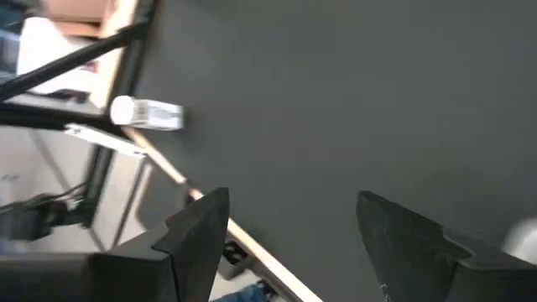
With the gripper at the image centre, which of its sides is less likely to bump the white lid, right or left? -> right
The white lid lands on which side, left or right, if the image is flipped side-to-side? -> right
